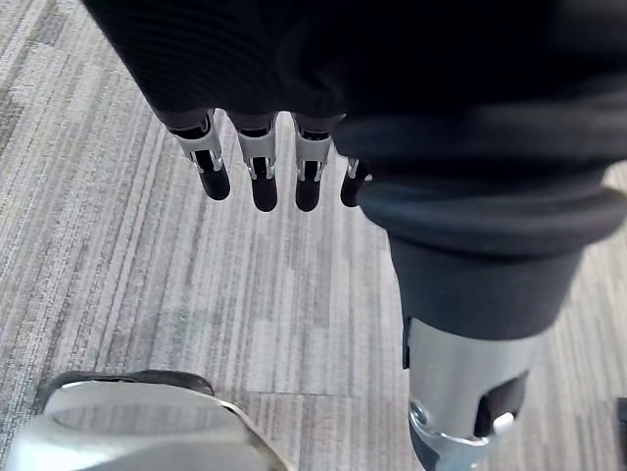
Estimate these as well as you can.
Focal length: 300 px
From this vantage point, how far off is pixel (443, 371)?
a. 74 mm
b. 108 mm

a

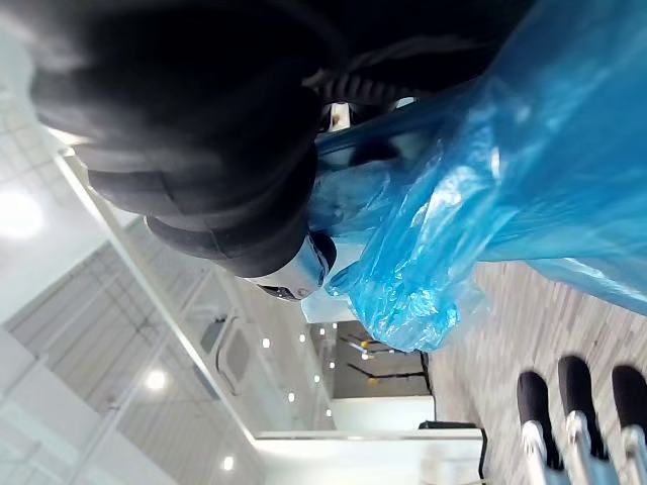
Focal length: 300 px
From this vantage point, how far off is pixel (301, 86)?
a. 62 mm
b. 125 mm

a

